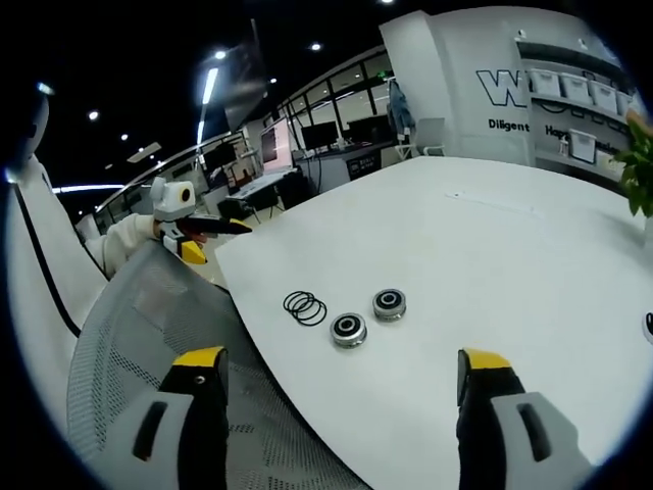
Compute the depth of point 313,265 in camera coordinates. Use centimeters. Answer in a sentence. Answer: In camera coordinates, point 313,265 has a depth of 39.9 centimeters.
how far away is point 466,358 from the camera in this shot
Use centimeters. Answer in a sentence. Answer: Measured from the camera, point 466,358 is 8.3 centimeters away.
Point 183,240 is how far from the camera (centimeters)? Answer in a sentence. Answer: Looking through the camera, point 183,240 is about 25.8 centimeters away.
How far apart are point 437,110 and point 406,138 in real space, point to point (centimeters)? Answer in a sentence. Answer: Measured point to point, point 437,110 and point 406,138 are 54.8 centimeters apart.
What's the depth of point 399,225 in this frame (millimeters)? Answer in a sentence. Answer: Point 399,225 has a depth from the camera of 452 millimeters.
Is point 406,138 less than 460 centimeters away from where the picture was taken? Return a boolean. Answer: true
